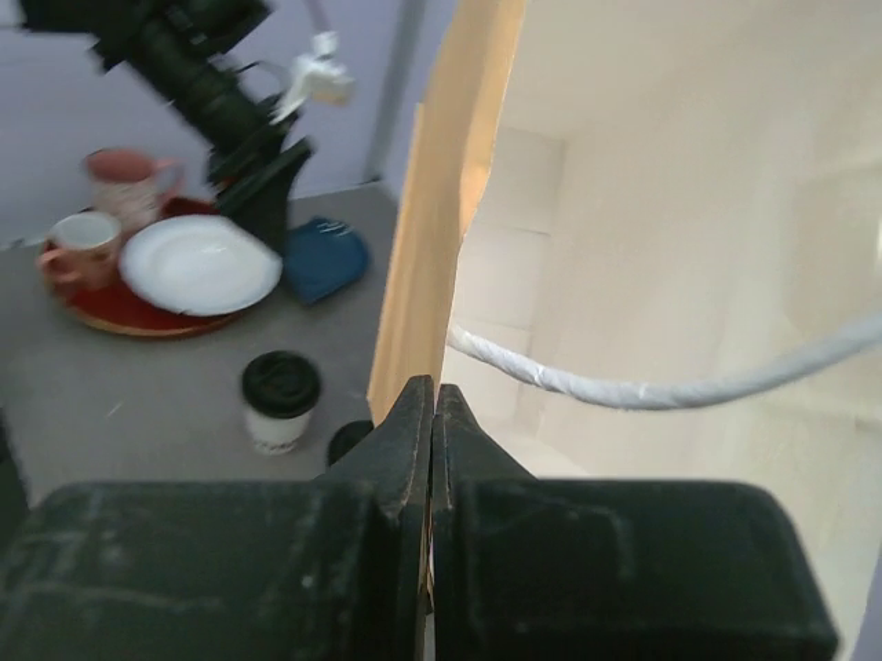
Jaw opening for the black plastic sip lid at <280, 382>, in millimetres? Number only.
83
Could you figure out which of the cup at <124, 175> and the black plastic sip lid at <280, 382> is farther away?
cup
